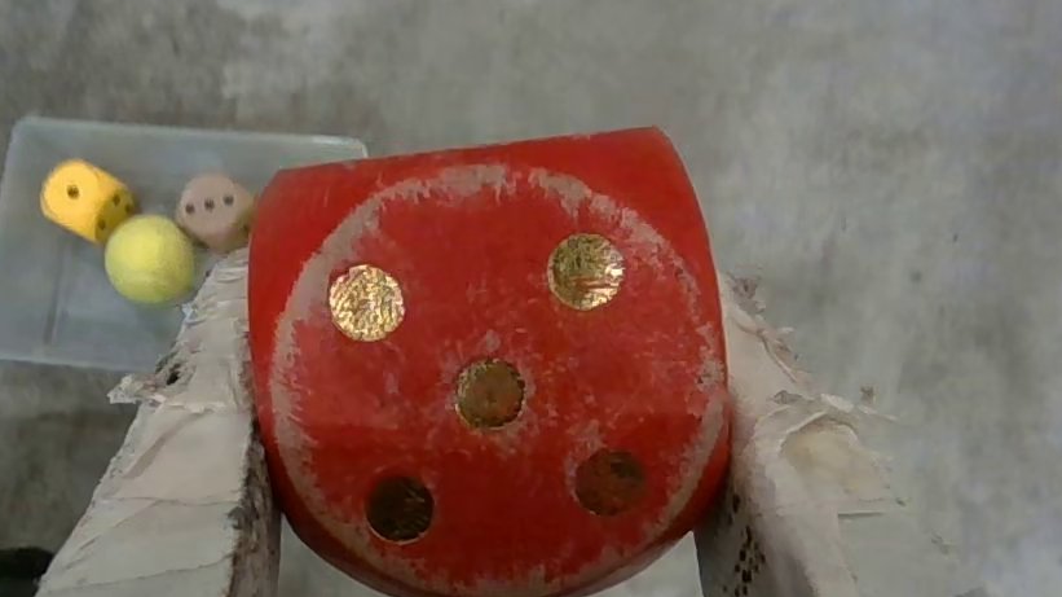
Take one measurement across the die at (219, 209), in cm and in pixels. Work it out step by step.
Real size ≈ 5.0 cm
Endpoints: (198, 240), (237, 184)
Size in the image = √((237 - 198)² + (240 - 184)²) = 68 px
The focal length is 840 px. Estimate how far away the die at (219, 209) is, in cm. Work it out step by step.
Depth = focal length × real size / size in the image = 840 × 5.0 / 68 = 61.8 cm
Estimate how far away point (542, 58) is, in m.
0.662
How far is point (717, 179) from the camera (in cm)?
63.4
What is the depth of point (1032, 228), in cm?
61.2
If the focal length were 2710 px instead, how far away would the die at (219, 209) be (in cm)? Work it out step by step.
Depth = focal length × real size / size in the image = 2710 × 5.0 / 68 = 199.3 cm
